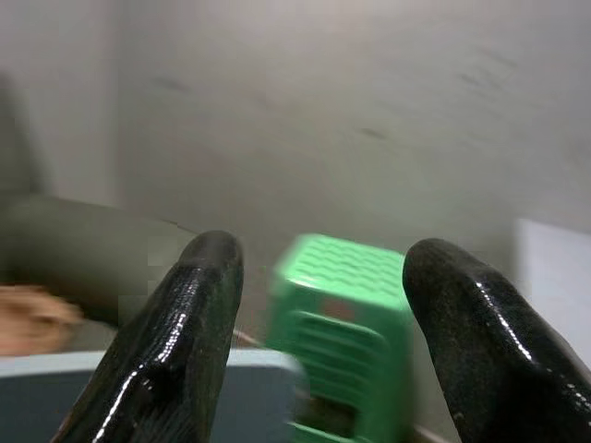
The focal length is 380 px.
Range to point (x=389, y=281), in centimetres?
75 centimetres
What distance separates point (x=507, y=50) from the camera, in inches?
31 inches
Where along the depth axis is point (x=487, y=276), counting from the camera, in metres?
0.07 metres
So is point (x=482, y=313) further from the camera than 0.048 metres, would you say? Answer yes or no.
Yes
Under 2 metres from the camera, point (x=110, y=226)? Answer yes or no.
Yes
